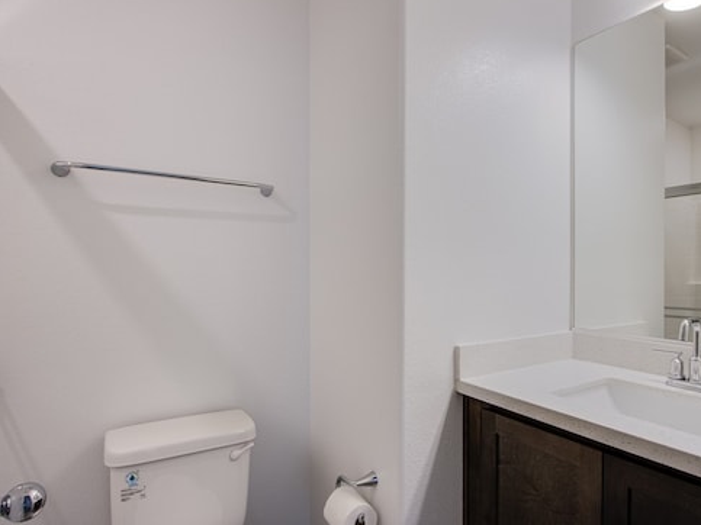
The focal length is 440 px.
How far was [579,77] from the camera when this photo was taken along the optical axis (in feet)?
5.02

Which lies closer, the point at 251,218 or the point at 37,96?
the point at 37,96

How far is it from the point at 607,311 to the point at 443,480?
2.71ft

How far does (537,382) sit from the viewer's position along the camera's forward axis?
124 cm

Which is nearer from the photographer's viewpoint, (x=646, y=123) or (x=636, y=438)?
(x=636, y=438)

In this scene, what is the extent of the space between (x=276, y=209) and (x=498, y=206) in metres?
0.79

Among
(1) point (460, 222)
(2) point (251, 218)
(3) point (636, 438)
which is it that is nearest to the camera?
(3) point (636, 438)

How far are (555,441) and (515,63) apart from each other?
3.77 feet

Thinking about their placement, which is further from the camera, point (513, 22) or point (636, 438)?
point (513, 22)

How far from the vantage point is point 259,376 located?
161 cm

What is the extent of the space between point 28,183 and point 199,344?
66cm

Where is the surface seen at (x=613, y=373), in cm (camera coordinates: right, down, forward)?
(84, 35, 133)

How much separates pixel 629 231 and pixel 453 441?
95 cm

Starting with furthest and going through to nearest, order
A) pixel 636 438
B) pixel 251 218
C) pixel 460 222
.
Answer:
pixel 251 218 > pixel 460 222 > pixel 636 438

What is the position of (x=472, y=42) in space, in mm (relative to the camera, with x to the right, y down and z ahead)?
(368, -659, 1293)

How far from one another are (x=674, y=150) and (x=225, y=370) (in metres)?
1.65

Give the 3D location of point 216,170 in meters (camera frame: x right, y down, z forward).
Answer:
(-0.45, -0.31, 1.55)

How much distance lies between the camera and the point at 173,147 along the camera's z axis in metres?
1.49

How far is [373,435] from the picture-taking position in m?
1.30

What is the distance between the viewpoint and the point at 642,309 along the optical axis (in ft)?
4.55

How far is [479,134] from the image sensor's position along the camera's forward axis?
1304mm

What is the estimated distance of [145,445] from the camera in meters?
1.25

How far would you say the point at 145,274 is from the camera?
1.45 meters
